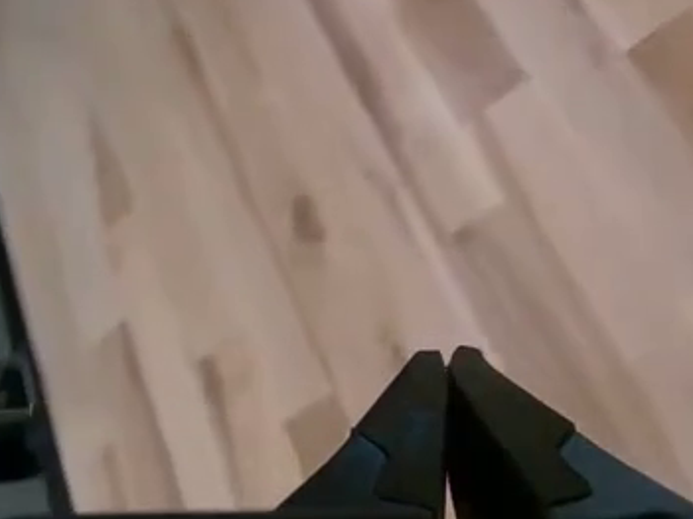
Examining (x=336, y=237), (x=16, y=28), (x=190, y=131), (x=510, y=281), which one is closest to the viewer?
(x=510, y=281)

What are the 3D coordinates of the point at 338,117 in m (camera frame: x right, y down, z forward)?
(-0.004, -0.086, 0.394)

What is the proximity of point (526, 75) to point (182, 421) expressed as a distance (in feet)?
0.96

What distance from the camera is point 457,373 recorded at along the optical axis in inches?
3.74

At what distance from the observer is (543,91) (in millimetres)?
331

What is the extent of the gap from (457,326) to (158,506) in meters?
0.23

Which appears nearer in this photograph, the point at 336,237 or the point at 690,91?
the point at 690,91

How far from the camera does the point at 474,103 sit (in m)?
0.35

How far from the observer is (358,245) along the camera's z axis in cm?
37.2

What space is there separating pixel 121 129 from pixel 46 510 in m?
0.28

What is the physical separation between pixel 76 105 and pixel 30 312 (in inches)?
6.52

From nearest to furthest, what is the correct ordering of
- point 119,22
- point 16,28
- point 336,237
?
point 336,237 < point 119,22 < point 16,28

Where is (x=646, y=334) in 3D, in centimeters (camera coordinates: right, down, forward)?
(13.8, 3.4, 28.7)

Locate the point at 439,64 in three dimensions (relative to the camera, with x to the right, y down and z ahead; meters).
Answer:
(0.053, -0.111, 0.365)

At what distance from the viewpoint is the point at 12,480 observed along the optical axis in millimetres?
485

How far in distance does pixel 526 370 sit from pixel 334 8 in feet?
0.83

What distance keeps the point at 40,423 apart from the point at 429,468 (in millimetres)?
483

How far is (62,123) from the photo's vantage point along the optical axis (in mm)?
528

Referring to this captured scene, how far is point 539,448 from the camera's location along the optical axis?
2.71 inches

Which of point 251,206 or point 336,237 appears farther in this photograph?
point 251,206

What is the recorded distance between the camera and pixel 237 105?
43.7 cm

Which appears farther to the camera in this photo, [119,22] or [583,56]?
[119,22]

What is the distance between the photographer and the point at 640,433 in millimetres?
281
